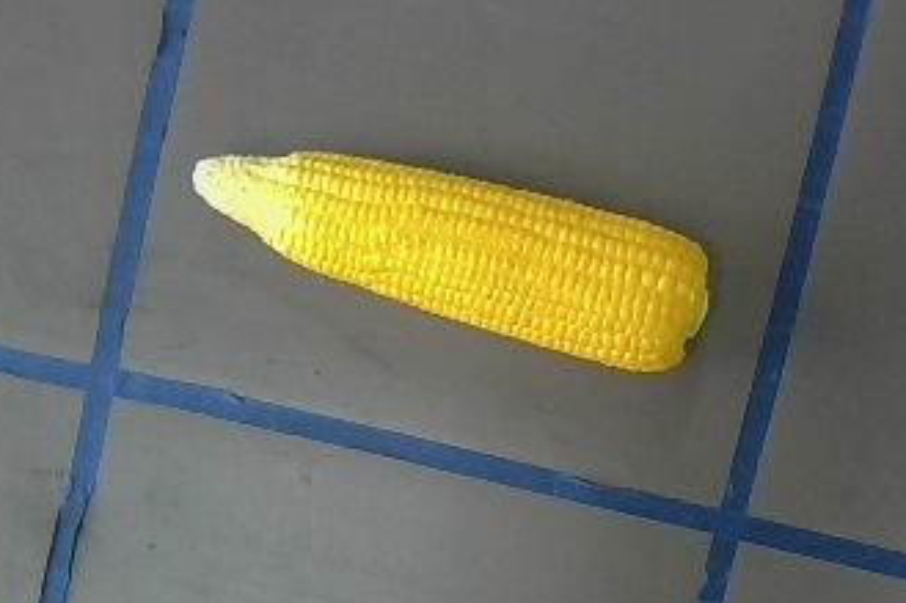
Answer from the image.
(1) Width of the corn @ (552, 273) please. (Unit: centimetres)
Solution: 4.7
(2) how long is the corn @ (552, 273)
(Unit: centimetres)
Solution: 18.4
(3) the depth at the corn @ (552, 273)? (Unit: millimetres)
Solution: 425
